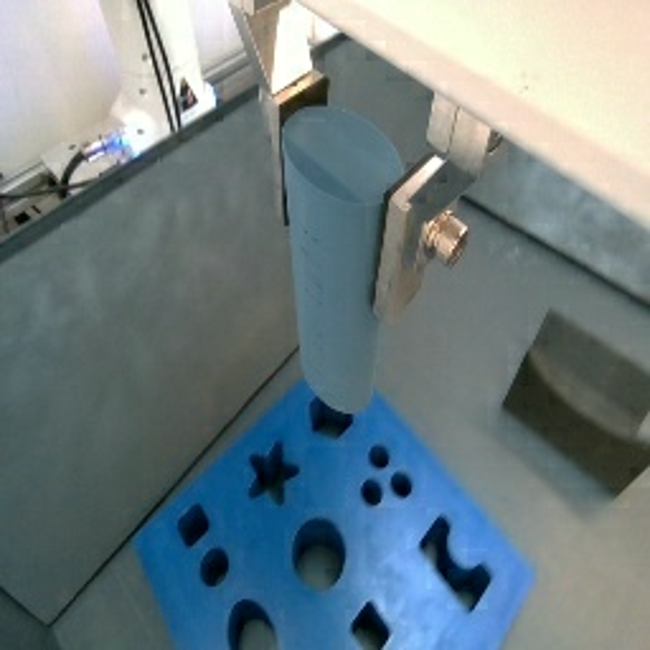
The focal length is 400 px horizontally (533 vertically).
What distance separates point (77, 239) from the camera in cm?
35.4

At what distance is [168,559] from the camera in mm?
315

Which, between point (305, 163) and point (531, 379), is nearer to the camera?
point (305, 163)

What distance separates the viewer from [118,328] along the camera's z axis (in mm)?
369

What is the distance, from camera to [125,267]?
1.228 feet

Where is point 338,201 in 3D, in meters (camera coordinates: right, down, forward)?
(0.006, -0.028, 0.116)

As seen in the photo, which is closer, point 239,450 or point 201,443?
point 239,450

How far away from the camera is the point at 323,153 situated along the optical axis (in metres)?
0.125

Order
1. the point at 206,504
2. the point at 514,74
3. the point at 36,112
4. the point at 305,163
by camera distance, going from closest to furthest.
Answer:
1. the point at 514,74
2. the point at 305,163
3. the point at 206,504
4. the point at 36,112

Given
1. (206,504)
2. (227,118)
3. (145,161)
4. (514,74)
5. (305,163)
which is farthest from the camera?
(227,118)

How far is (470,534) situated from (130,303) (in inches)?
13.34

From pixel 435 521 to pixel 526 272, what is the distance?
13.11 inches

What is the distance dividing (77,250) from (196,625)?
259mm

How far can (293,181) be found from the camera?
5.00 inches

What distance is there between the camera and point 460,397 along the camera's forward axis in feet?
1.458

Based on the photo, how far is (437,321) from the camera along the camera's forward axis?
0.500 m

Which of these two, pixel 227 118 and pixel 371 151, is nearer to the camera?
pixel 371 151

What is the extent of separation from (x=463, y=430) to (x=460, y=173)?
0.358 m

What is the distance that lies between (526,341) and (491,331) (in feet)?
0.138

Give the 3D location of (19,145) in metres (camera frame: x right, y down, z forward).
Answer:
(-0.573, -0.263, 0.757)

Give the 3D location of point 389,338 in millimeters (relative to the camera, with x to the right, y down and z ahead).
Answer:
(89, 10, 488)

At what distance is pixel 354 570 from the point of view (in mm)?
309

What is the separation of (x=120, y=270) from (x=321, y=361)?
280 millimetres
